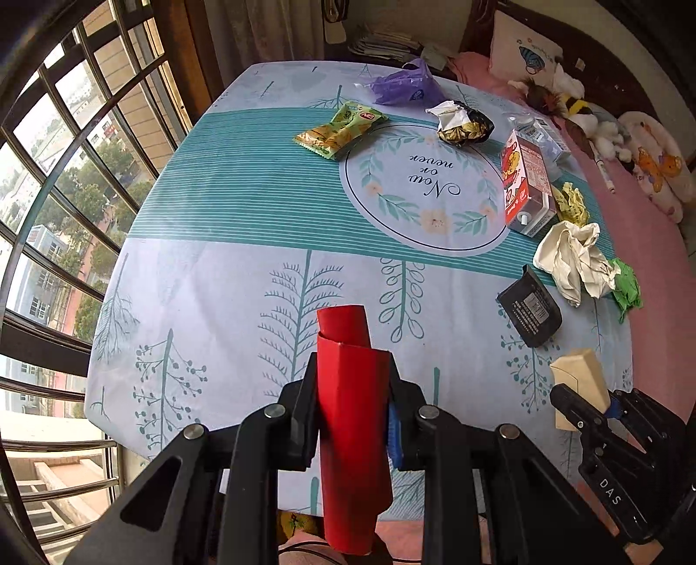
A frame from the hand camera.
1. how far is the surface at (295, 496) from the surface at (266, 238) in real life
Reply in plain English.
Approximately 0.216 metres.
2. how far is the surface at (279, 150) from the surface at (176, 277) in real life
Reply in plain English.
Approximately 0.178 metres.
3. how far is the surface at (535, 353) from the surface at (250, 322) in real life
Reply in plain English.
Approximately 0.253 metres.
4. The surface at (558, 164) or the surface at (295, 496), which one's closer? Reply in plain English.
The surface at (295, 496) is closest.
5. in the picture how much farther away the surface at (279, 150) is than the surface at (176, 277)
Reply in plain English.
Close to 0.056 metres.
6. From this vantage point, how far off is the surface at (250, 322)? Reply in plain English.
The depth is 0.201 metres.
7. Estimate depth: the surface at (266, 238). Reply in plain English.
The camera is 0.227 metres from the surface at (266, 238).
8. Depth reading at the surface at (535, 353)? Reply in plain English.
Roughly 0.199 metres.
